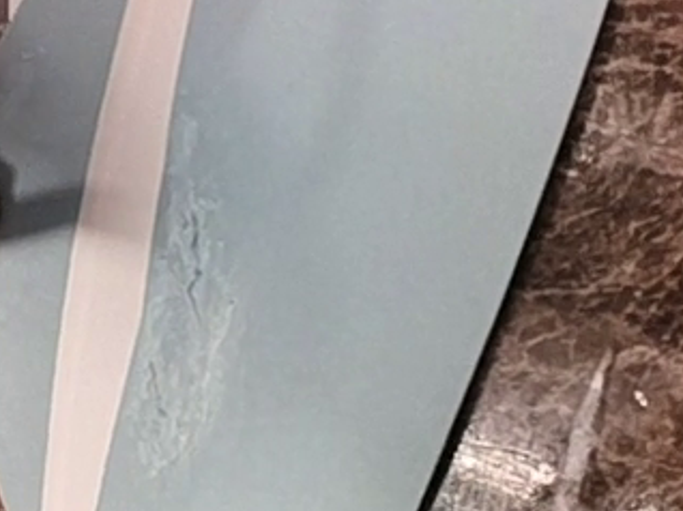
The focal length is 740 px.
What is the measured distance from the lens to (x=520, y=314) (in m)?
0.11

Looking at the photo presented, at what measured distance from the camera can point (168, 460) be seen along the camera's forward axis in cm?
16.7

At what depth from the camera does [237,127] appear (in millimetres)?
146

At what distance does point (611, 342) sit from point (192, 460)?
10.1cm

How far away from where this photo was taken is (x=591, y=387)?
3.96 inches

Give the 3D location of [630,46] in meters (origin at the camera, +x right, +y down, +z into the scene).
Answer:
(0.040, -0.030, 0.096)

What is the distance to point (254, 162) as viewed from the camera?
0.469 ft

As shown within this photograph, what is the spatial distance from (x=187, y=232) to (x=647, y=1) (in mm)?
103

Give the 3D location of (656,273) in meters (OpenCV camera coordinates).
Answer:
(0.043, 0.002, 0.094)

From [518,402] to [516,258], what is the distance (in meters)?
0.02

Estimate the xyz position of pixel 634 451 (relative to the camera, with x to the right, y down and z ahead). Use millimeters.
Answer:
(42, 27, 96)

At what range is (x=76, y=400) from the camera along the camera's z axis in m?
0.20

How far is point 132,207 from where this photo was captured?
0.564 feet

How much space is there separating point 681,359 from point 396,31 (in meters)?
0.07

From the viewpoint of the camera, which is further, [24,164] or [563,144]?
[24,164]

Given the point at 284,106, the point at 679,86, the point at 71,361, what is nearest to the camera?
the point at 679,86

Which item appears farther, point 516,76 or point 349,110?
point 349,110

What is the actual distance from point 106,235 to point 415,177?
9.4 cm

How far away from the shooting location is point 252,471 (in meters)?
0.15

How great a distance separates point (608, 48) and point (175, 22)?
0.330ft

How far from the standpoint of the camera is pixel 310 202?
133mm

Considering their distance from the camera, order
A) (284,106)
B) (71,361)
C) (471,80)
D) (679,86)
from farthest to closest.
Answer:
(71,361) > (284,106) > (471,80) > (679,86)
